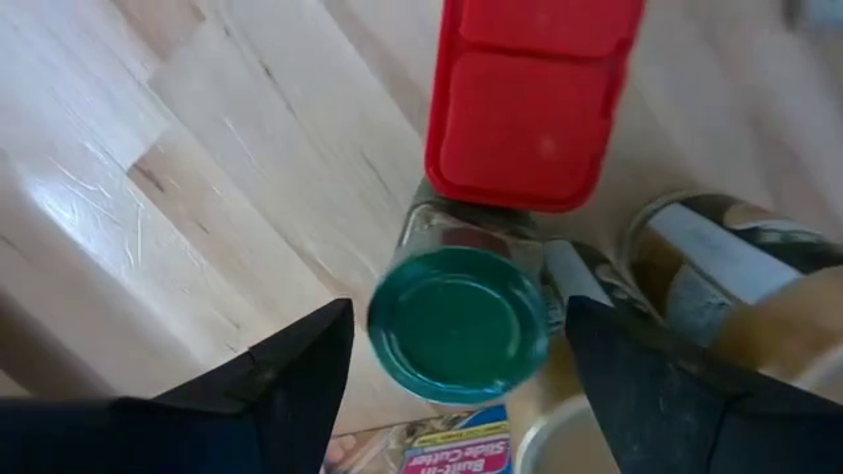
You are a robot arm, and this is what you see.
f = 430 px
The left-right offset of the red tin seen at (534, 98) with respect to the end effector is 18mm to the right.
The Euclidean distance from the gripper fingertips to the green-lidded jar seen at (457, 327) is 12mm.
Ignoring sideways offset, the red tin seen at (534, 98) is ahead of the fingertips along the tool axis by 18mm.
The TCP, moving up or down in the tool frame to center on the red tin seen at (534, 98), needs to go 52mm up.
